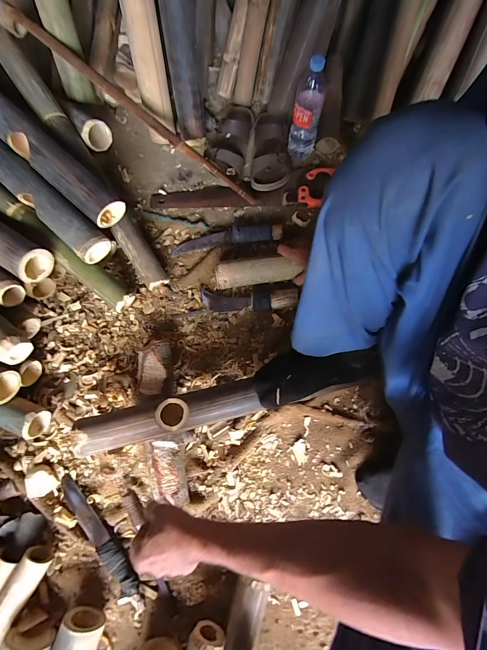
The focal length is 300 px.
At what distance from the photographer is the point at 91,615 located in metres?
0.550

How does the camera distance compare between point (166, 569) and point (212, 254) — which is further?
point (212, 254)

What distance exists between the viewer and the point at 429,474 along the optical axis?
1.175 ft

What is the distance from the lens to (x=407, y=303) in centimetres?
26.4

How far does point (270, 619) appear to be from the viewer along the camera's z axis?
1.797 feet

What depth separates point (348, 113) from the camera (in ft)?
2.703

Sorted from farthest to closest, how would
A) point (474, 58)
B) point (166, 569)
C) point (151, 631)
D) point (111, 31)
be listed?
1. point (111, 31)
2. point (474, 58)
3. point (151, 631)
4. point (166, 569)

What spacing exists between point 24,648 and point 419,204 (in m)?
0.860

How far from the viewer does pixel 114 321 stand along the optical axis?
0.719 meters

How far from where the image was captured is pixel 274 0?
713 millimetres

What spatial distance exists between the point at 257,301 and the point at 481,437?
485 mm

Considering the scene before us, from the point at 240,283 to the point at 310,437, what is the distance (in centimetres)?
37.9

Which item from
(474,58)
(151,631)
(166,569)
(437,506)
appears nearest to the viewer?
(437,506)

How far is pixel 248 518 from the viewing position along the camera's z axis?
1.952ft

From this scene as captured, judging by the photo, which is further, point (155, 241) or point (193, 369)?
point (155, 241)

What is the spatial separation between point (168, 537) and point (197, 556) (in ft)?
0.145

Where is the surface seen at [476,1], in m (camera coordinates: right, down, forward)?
(0.486, -0.674, 0.618)

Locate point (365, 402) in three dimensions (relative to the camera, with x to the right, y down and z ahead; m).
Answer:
(0.267, 0.170, 0.651)

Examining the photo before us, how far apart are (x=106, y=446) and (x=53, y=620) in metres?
0.345

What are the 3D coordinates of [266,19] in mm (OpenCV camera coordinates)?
(58, -770, 748)

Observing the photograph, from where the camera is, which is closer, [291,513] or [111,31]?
[291,513]

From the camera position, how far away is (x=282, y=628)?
544 millimetres

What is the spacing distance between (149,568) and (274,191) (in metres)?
0.806
